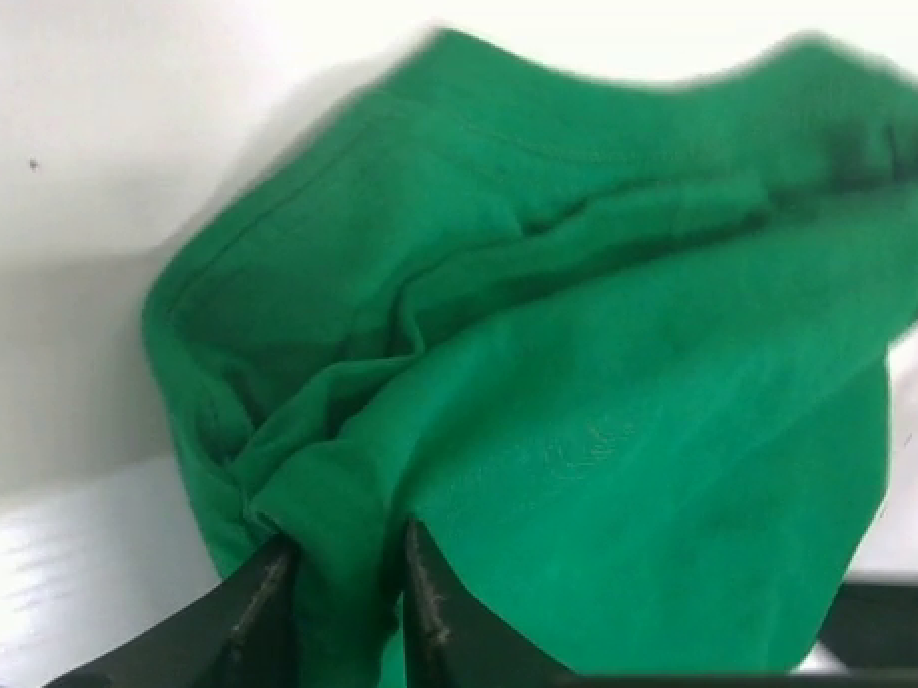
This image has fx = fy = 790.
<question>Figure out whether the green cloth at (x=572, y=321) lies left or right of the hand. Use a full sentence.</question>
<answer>With respect to the fingers, the green cloth at (x=572, y=321) is located on the right.</answer>
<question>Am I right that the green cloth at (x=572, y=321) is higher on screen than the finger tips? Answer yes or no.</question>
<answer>Yes.</answer>
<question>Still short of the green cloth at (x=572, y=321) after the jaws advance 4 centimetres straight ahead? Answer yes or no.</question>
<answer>Yes</answer>
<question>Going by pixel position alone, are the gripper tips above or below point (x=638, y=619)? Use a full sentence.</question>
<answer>In the shot, the gripper tips are above point (x=638, y=619).</answer>
